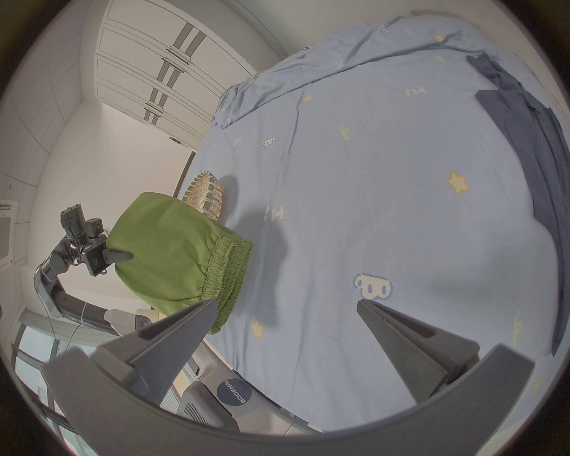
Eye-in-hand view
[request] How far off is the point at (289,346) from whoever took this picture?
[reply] Approx. 225 mm.
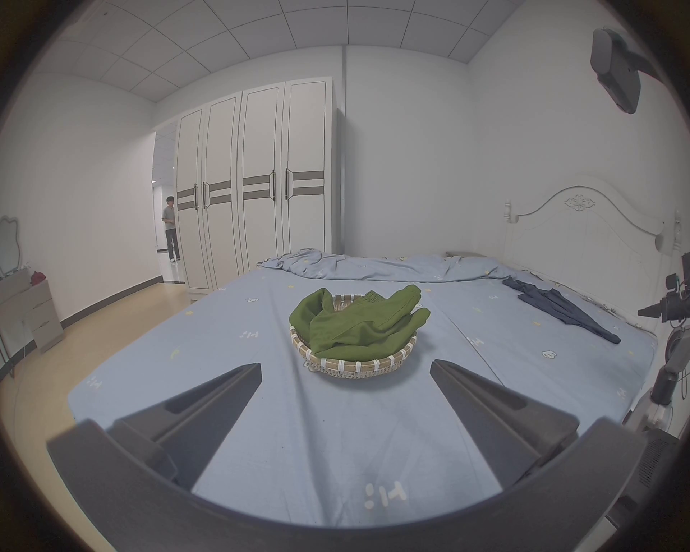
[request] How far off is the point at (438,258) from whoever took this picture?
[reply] Approx. 1146 mm.
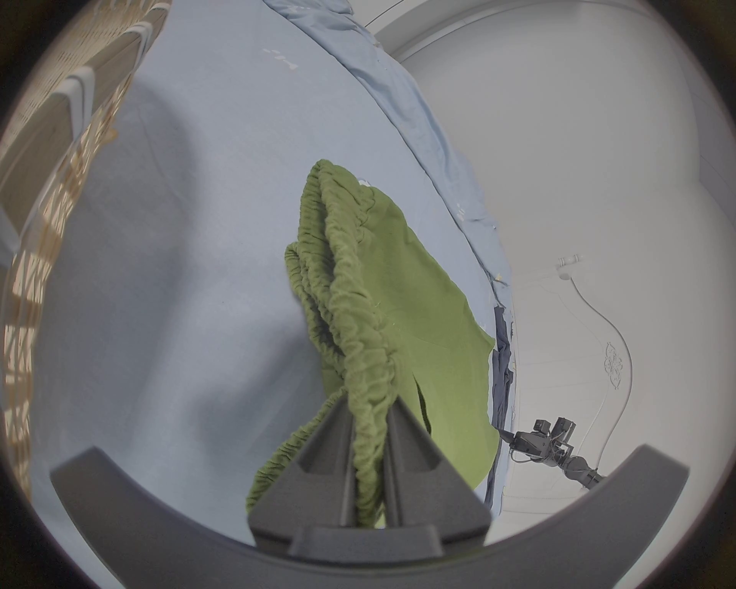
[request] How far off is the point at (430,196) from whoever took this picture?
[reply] Approx. 358 mm.
